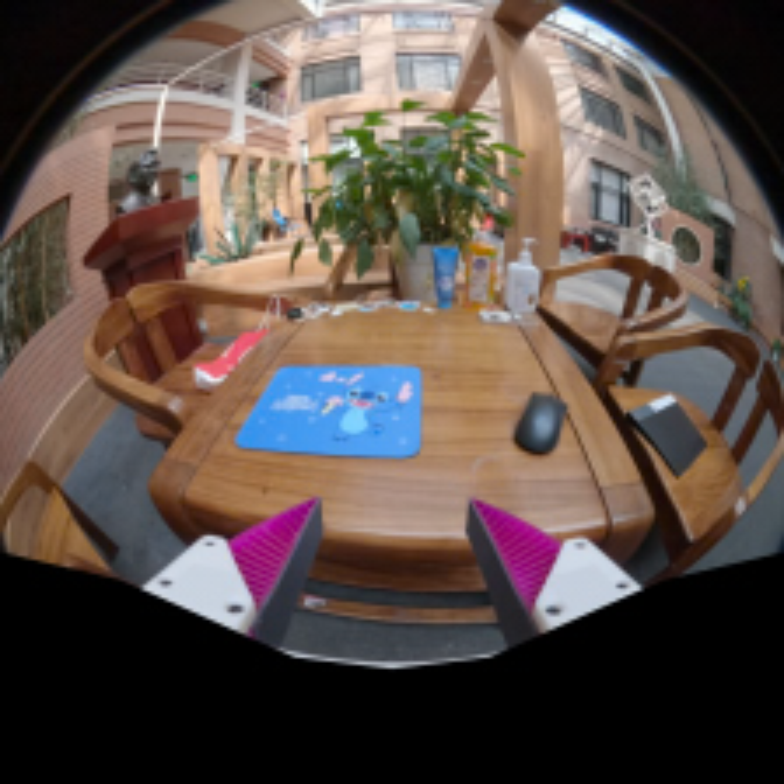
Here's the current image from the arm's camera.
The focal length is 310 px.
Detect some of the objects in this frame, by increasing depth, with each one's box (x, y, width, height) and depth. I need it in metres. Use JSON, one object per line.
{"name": "black computer mouse", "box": [514, 392, 53, 63], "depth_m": 0.366}
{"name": "blue mouse pad", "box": [234, 364, 186, 94], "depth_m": 0.449}
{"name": "orange bottle", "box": [466, 231, 31, 81], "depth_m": 0.678}
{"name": "clear pump bottle", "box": [504, 238, 38, 77], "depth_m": 0.703}
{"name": "blue tube", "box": [430, 245, 28, 63], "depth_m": 0.710}
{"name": "red and white object", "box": [192, 329, 78, 63], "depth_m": 0.759}
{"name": "green potted plant", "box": [308, 112, 217, 186], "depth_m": 1.043}
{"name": "wooden chair", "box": [539, 256, 151, 112], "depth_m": 1.062}

